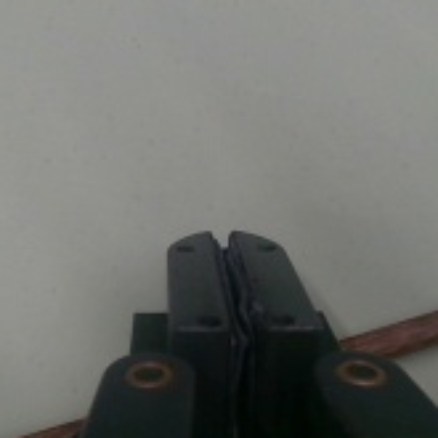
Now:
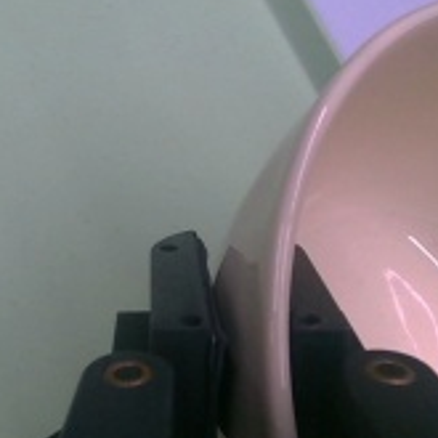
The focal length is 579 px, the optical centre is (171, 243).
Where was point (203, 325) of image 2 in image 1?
on the gripper
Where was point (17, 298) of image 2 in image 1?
[178, 53]
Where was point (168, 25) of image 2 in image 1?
out of view
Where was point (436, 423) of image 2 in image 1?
on the gripper
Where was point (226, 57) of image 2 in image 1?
out of view
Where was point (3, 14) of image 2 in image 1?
out of view
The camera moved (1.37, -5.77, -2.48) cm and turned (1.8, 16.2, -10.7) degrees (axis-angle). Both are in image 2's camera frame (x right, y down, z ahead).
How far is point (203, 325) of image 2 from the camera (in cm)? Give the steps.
In image 1: it moves with the camera, so can't triangulate
Estimated depth ≈ 7.6 cm
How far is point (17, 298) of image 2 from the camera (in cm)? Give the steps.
In image 1: (178, 53)
Lens distortion: small
Without the rotation = (178, 53) rotated by (-1.8, -16.2, 10.7) degrees = (47, 57)
Disparity in y = 57 − 298 = -241 px
Pixels from centre = 57 − 243 = -186 px
Depth = (focal length × move down − pixels from centre × move ahead) / disparity = (579 × (-5.77) − (-186) × (-2.48)) / (-241) = (-3340.83 − 461.28) / (-241) = -3802.11 / (-241) = 15.8 cm
